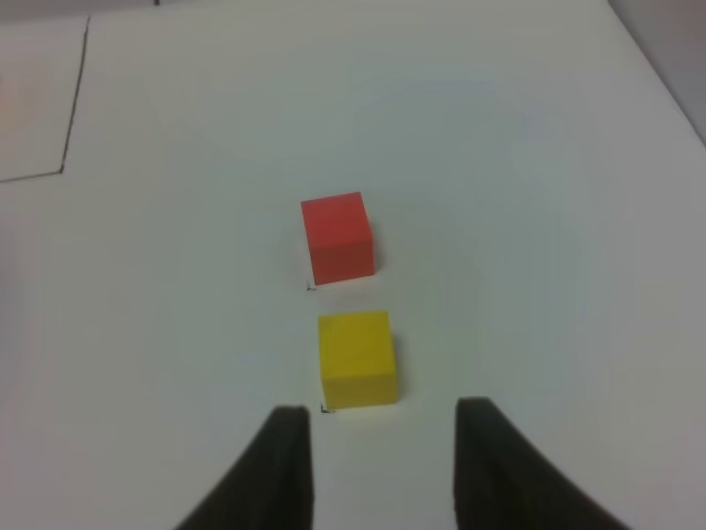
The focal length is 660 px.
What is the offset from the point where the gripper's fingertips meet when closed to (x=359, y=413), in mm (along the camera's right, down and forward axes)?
(0, 52, 260)

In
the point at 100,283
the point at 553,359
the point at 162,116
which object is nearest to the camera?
the point at 553,359

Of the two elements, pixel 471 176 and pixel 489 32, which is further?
pixel 489 32

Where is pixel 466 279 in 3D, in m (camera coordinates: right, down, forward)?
(0.075, 0.007, 0.433)

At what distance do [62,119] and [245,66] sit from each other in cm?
16.6

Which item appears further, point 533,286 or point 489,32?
point 489,32

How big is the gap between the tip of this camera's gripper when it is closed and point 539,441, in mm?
267

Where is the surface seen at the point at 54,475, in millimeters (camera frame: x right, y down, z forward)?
(-41, 29, 93)

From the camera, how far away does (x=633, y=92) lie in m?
0.534

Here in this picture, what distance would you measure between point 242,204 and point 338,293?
0.114 m

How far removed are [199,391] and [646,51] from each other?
0.458 meters

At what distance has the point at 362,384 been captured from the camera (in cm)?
36.1

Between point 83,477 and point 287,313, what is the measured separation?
1.105 feet

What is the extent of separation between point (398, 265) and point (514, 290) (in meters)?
0.077

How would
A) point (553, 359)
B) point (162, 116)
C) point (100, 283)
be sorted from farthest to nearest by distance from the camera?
point (162, 116) > point (100, 283) > point (553, 359)

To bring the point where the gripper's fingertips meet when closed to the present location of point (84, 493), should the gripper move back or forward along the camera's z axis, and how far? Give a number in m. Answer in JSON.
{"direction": "back", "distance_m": 0.027}

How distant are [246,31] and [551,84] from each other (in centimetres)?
29.3

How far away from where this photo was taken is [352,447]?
36.7 centimetres

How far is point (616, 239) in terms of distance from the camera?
0.442 metres

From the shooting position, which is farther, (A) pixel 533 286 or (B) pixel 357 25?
(B) pixel 357 25

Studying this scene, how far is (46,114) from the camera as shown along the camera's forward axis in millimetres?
588

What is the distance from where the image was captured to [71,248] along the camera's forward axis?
48.3 cm

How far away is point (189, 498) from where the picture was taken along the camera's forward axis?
0.358 m

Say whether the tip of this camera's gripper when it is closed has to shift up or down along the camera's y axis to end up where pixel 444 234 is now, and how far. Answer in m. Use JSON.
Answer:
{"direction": "up", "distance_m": 0.055}

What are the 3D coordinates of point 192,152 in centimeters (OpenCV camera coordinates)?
(-12.8, -9.4, 54.0)

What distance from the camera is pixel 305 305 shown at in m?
0.432

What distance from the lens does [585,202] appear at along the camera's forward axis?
465 mm
